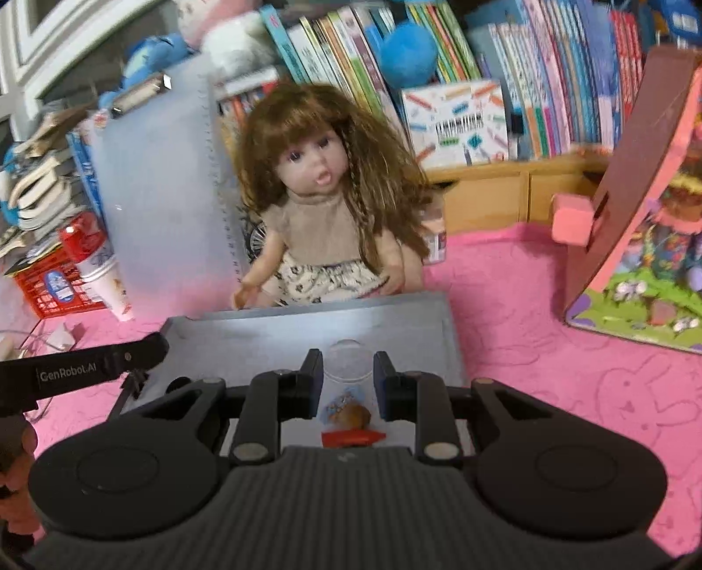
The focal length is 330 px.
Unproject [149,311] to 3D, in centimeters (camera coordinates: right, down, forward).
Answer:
(-28.2, 4.6, 40.3)

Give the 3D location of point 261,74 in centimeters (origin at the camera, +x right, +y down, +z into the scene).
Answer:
(-10.0, -23.7, 31.4)

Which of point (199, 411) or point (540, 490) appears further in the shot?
point (199, 411)

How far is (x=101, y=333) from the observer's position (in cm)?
40.6

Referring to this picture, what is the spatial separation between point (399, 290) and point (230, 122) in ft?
0.876

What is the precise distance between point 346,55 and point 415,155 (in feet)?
0.521

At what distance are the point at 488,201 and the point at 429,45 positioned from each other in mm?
197

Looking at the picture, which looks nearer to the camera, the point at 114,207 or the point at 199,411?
the point at 199,411

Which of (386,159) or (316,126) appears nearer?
(316,126)

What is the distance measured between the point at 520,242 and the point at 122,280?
54.3 cm

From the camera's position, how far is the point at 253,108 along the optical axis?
265 millimetres

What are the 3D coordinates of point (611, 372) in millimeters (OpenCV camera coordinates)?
(216, 76, 194)

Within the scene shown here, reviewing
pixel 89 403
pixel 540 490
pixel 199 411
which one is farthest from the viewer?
pixel 89 403

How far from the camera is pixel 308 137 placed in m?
0.258

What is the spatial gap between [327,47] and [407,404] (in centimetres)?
40.8

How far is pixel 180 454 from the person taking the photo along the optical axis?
0.051 meters

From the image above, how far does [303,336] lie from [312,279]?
0.263 ft

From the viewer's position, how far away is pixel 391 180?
30.0 centimetres

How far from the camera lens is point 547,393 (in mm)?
204

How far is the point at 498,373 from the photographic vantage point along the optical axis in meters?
0.232

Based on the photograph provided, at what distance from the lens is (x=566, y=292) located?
0.248m

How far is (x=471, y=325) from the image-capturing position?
0.922 ft

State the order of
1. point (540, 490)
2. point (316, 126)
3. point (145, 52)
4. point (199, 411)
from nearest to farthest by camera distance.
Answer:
1. point (540, 490)
2. point (199, 411)
3. point (316, 126)
4. point (145, 52)
